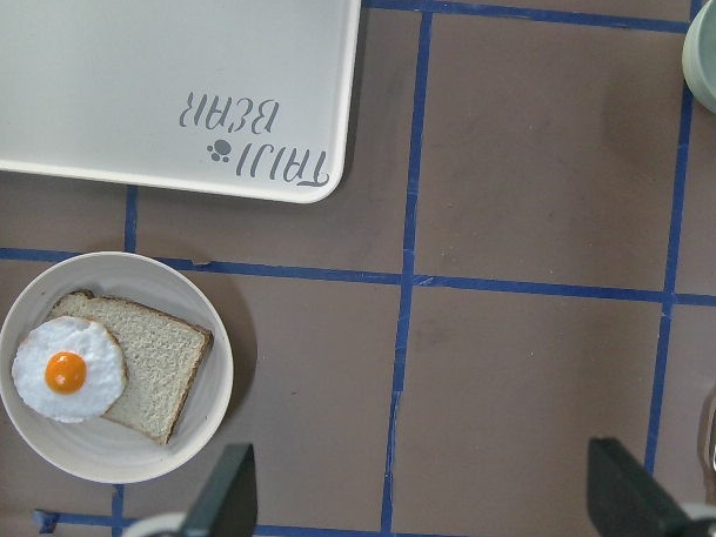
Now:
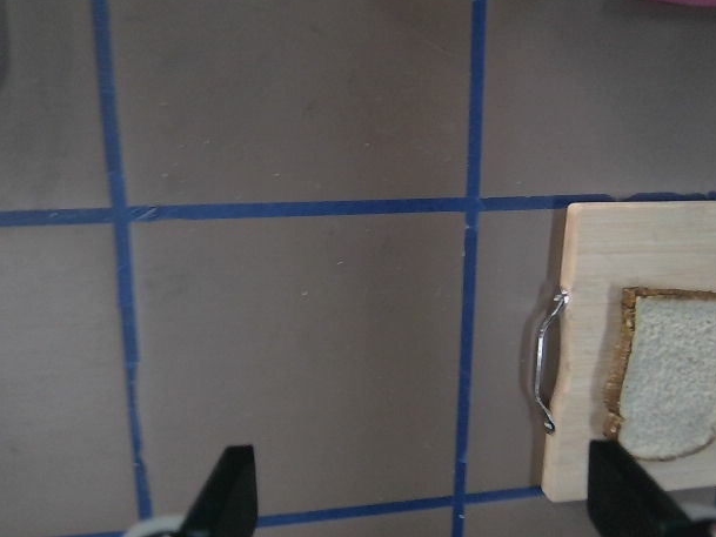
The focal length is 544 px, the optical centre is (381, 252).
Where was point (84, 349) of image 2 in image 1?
[364, 377]
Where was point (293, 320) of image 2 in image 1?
[519, 373]
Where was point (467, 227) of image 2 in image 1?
[663, 315]
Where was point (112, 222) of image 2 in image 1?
[400, 284]
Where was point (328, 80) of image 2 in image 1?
[567, 196]
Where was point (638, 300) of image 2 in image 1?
out of view
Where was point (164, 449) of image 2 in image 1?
[407, 466]
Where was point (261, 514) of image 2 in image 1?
[473, 535]
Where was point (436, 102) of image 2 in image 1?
[646, 218]
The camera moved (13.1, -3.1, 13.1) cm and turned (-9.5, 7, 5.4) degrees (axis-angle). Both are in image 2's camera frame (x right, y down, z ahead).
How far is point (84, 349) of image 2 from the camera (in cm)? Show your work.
Same point in image 1: (364, 377)
Lens distortion: small
With the camera's turn undone = (364, 377) rotated by (9.5, -7, -5.4) degrees = (306, 290)
Disparity in x = 306 - 84 = 222 px
Pixels from centre = 306 - 381 = -75 px
Depth = (focal length × move right - pixels from centre × move ahead) / disparity = (544 × 13.1 - (-75) × 13.1) / 222 = (7126.4 - (-982.5)) / 222 = 8108.9 / 222 = 36.5 cm
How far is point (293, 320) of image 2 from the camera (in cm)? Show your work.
Same point in image 1: (519, 373)
Lens distortion: small
With the camera's turn undone = (519, 373) rotated by (9.5, -7, -5.4) degrees = (454, 269)
Disparity in x = 454 - 293 = 161 px
Pixels from centre = 454 - 381 = 73 px
Depth = (focal length × move right - pixels from centre × move ahead) / disparity = (544 × 13.1 - 73 × 13.1) / 161 = (7126.4 - 956.3) / 161 = 6170.1 / 161 = 38.3 cm
